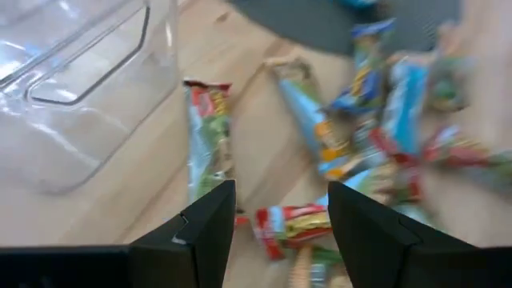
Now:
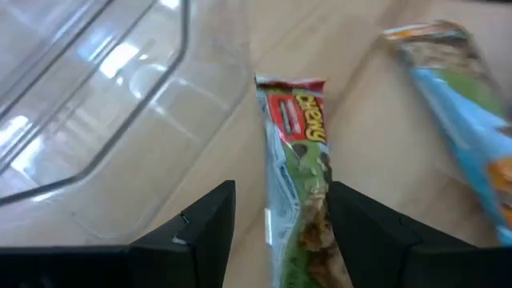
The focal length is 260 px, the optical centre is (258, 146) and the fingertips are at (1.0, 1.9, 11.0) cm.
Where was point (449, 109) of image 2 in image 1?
[296, 102]
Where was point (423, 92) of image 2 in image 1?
[284, 94]
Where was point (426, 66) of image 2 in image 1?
[285, 79]
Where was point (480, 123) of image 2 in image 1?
[310, 107]
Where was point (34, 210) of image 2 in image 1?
out of view
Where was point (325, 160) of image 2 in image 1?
[226, 125]
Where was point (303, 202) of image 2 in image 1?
[212, 150]
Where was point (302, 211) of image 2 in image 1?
[212, 156]
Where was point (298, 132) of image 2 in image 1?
[210, 111]
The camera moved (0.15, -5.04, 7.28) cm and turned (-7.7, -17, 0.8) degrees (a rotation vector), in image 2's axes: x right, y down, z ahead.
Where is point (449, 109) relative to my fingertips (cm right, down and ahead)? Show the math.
Same point in image 1: (296, 102)
Lens distortion: small
With the camera's turn undone = (296, 102) rotated by (7.7, 17, -0.8) degrees = (383, 57)
Parallax in x = 383 - 449 = -66 px
Pixels from centre = 383 - 258 = 125 px
Depth = (focal length · move right - pixels from centre · move ahead) / parallax = (260 · 0.15 - 125 · 7.28) / (-66) = (39 - 910) / (-66) = -871 / (-66) = 13.2 cm
Right of the camera = (x - centre x) · depth / focal length = (449 - 258) · 13.2 / 260 = 9.7 cm
Down from the camera = (y - centre y) · depth / focal length = (109 - 146) · 13.2 / 260 = -1.9 cm
From the fingertips = (right, down, depth) - fingertips = (9.7, -1.9, 13.2) - (1.0, 1.9, 11.0) = (8.7, -3.8, 2.2) cm
Between the fingers? no
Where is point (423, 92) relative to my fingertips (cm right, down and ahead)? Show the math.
Same point in image 1: (284, 94)
Lens distortion: small
With the camera's turn undone = (284, 94) rotated by (7.7, 17, -0.8) degrees = (369, 49)
Parallax in x = 369 - 423 = -54 px
Pixels from centre = 369 - 258 = 111 px
Depth = (focal length · move right - pixels from centre · move ahead) / parallax = (260 · 0.15 - 111 · 7.28) / (-54) = (39 - 808.08) / (-54) = -769.08 / (-54) = 14.2 cm
Right of the camera = (x - centre x) · depth / focal length = (423 - 258) · 14.2 / 260 = 9.0 cm
Down from the camera = (y - centre y) · depth / focal length = (92 - 146) · 14.2 / 260 = -2.9 cm
From the fingertips = (right, down, depth) - fingertips = (9.0, -2.9, 14.2) - (1.0, 1.9, 11.0) = (8.0, -4.8, 3.2) cm
Between the fingers? no
